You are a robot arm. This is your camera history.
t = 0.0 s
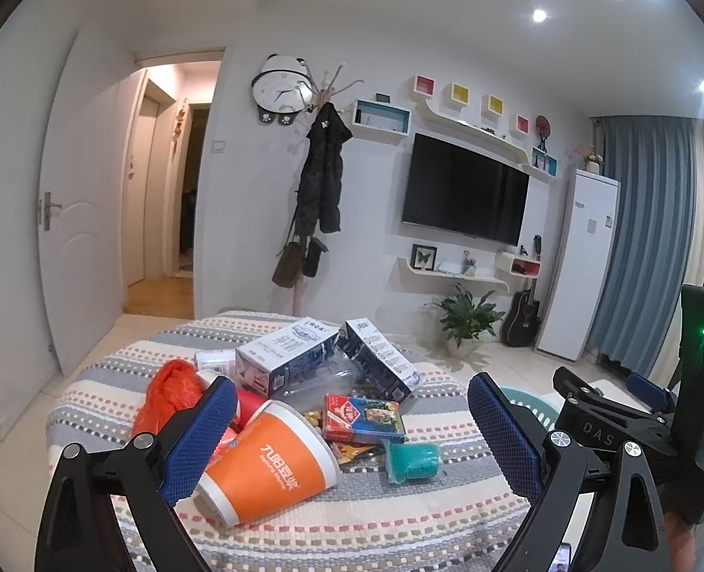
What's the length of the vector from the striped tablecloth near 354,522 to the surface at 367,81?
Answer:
212.8 centimetres
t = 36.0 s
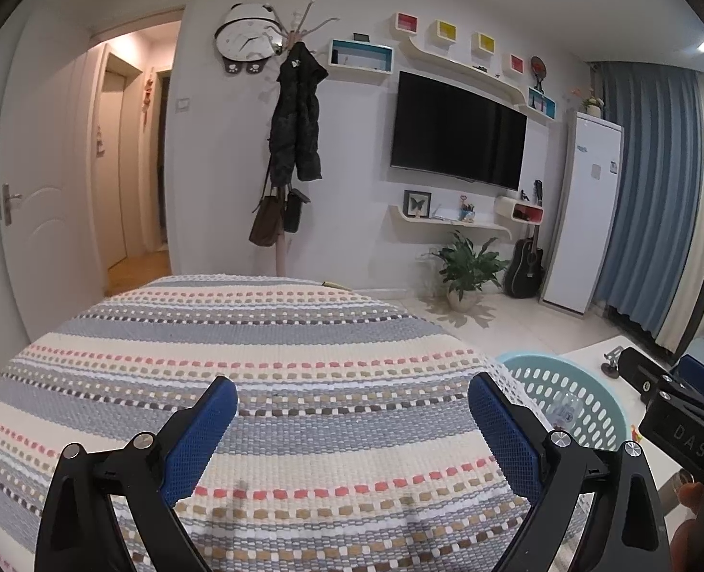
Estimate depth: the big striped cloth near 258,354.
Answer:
26.7 centimetres
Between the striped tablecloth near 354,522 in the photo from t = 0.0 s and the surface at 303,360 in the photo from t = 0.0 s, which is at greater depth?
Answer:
The surface at 303,360 in the photo from t = 0.0 s
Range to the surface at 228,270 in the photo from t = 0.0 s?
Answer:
182.3 centimetres
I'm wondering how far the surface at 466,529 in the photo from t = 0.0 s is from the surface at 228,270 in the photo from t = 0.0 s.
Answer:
190.2 centimetres
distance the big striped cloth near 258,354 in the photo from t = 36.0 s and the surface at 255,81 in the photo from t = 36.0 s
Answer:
165.7 centimetres
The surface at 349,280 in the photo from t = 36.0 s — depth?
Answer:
194.4 centimetres
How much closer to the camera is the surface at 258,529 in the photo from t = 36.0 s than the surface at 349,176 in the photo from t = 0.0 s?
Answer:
168.6 centimetres
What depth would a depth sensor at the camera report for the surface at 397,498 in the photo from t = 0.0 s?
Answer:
22.7 centimetres
